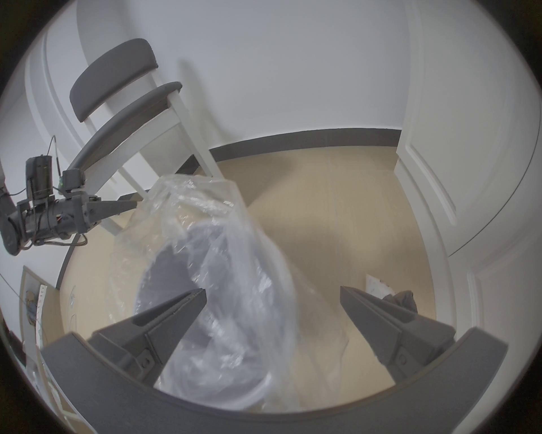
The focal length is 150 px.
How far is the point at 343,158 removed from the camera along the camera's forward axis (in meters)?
0.577

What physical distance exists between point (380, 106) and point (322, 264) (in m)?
0.681

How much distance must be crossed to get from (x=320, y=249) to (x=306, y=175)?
1.041 ft

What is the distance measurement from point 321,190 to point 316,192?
0.066 ft

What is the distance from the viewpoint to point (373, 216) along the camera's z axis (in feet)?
1.270

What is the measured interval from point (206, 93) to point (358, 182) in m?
0.770

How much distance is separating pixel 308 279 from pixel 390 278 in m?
0.208

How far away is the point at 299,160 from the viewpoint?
63.7 cm

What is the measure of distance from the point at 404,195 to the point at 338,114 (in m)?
0.429

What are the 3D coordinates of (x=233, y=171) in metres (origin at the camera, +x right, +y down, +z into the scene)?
(-0.195, -0.235, 0.722)

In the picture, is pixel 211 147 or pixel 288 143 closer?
pixel 288 143

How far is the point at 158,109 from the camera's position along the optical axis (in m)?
0.218

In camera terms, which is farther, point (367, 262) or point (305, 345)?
point (367, 262)

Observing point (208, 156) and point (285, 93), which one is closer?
point (208, 156)

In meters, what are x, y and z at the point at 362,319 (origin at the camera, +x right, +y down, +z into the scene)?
(0.051, 0.057, 0.063)

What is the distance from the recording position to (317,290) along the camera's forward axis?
31.8cm

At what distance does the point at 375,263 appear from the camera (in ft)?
1.023

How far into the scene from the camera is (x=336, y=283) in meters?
0.315

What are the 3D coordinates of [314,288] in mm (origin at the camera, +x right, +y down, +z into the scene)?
(104, 169, 323)

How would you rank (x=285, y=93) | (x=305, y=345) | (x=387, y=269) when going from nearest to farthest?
(x=305, y=345) → (x=387, y=269) → (x=285, y=93)

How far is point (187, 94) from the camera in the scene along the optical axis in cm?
52.3

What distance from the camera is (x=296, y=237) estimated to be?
0.418 metres

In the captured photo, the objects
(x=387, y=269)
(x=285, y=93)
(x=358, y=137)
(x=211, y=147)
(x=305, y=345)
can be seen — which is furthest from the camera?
(x=211, y=147)
